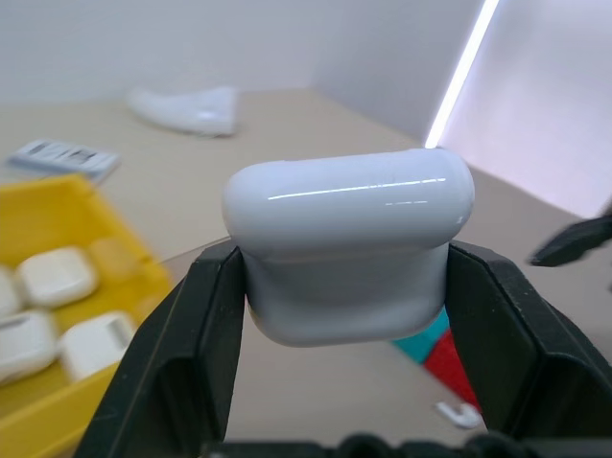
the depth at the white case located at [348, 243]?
7.7 centimetres

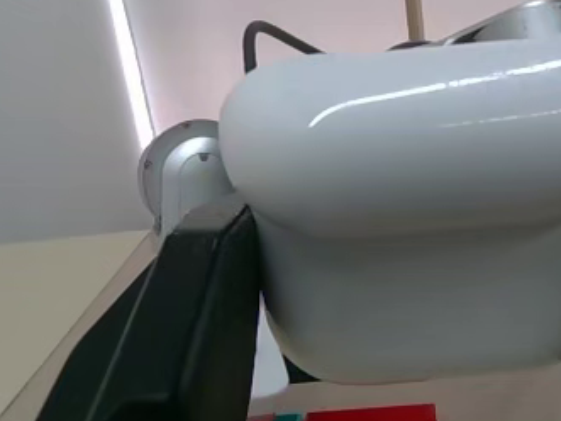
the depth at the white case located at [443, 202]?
7.5 centimetres

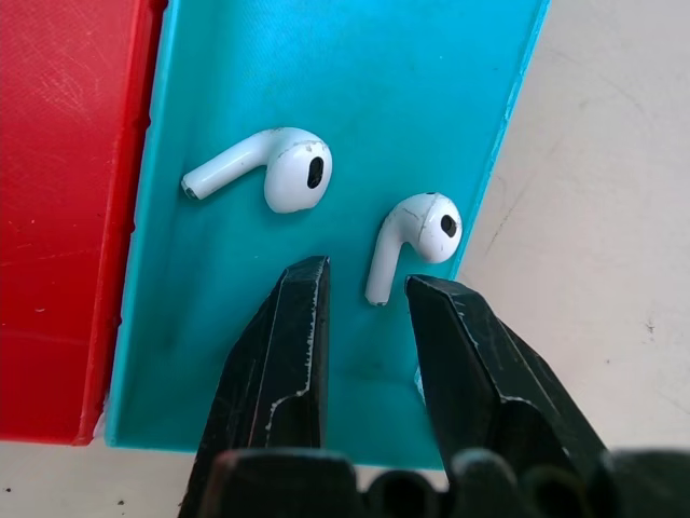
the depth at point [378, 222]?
10.7 centimetres

